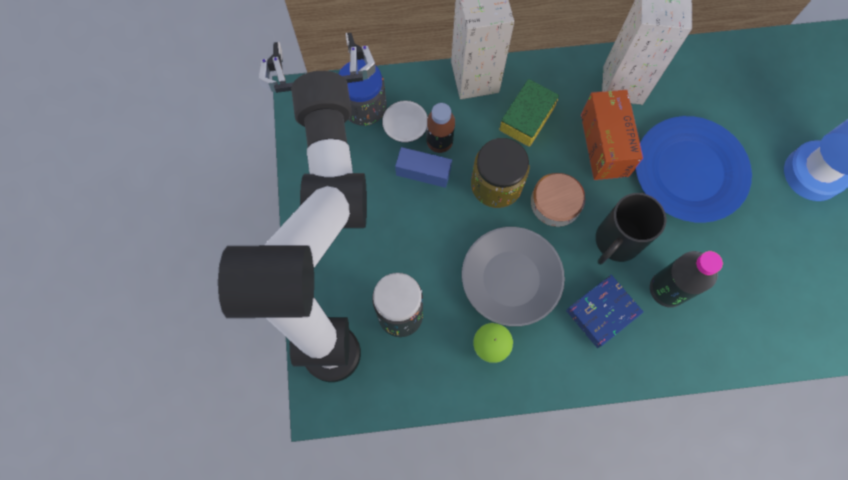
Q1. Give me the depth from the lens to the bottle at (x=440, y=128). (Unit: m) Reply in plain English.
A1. I'd say 1.046 metres.

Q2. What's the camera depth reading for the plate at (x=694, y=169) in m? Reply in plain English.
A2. Around 1.110 metres.

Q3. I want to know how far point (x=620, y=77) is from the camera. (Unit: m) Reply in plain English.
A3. Roughly 1.080 metres from the viewpoint.

